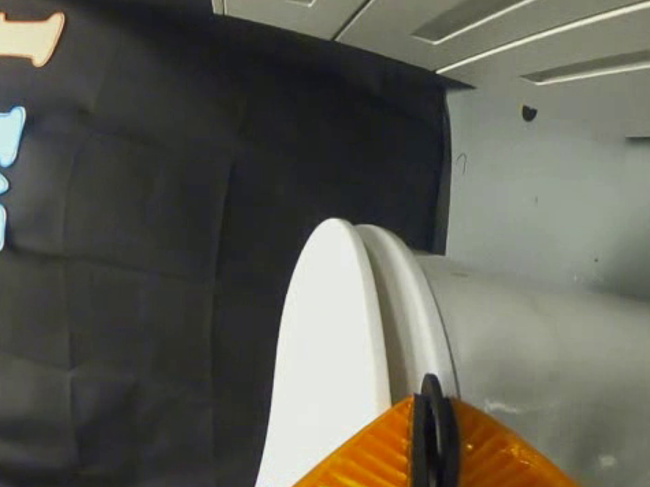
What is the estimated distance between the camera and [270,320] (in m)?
0.945

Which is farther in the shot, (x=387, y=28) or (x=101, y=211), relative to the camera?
(x=101, y=211)

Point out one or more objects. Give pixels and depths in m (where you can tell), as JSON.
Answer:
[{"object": "bowl", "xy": [608, 374]}, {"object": "black cloth wall", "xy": [169, 251], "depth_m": 0.891}]

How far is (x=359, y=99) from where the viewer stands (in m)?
0.985

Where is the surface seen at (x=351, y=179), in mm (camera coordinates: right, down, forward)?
(55, -160, 981)

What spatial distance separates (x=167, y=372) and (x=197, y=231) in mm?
349

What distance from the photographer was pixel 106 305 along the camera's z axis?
86.3cm

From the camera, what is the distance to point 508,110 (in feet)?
2.235

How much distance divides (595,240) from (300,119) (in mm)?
680

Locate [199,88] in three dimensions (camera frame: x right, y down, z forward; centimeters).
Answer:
(-28.7, -36.6, 88.7)

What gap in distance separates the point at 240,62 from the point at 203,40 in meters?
0.108

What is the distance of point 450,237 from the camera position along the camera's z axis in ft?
2.787

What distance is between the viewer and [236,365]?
3.047 ft

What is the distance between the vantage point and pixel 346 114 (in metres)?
0.976

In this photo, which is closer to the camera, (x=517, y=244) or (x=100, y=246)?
(x=517, y=244)

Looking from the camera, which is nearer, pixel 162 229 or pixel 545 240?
pixel 545 240

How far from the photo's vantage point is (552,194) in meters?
0.566

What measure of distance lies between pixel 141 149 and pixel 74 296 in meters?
0.375
